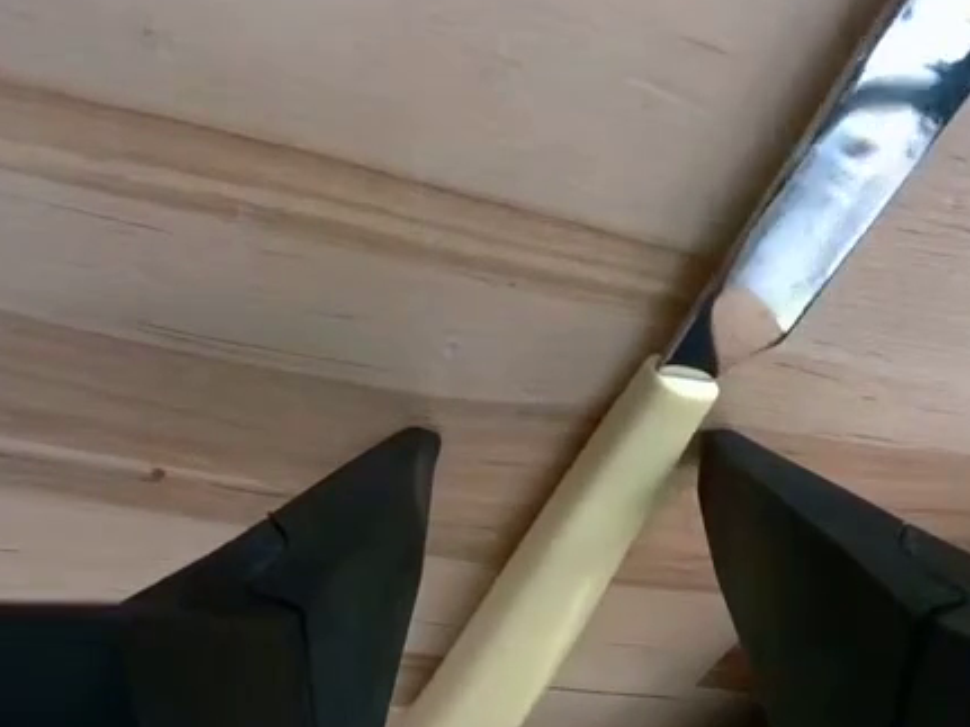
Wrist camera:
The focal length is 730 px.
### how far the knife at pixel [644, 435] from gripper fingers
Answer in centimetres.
roughly 2.3 centimetres

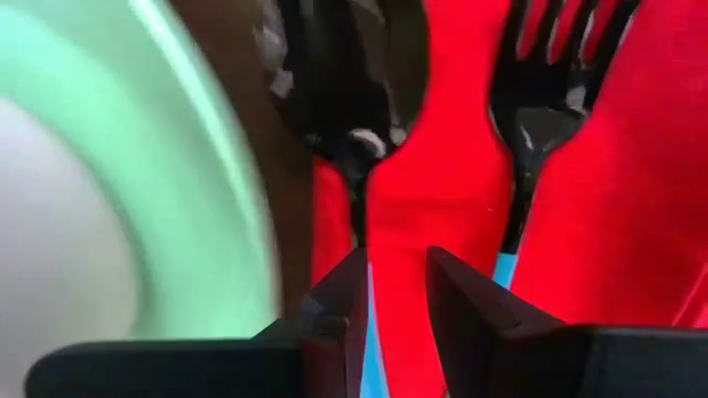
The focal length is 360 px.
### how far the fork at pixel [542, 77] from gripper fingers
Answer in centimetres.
roughly 6.4 centimetres

